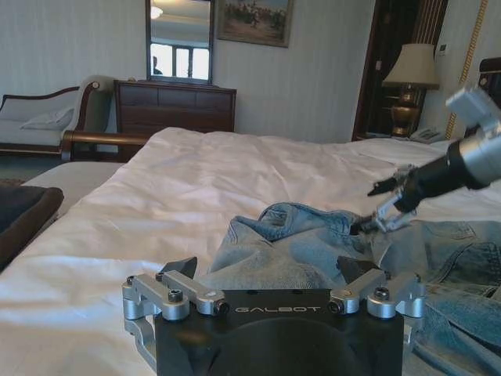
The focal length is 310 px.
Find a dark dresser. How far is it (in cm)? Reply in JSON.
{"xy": [150, 106], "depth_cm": 297.0}
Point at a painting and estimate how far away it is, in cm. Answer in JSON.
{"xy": [251, 21], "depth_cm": 330.1}
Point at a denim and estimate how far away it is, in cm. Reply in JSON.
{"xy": [290, 248], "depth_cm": 37.9}
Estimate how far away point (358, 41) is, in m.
3.558
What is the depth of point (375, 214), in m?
0.447
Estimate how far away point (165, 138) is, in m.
1.306
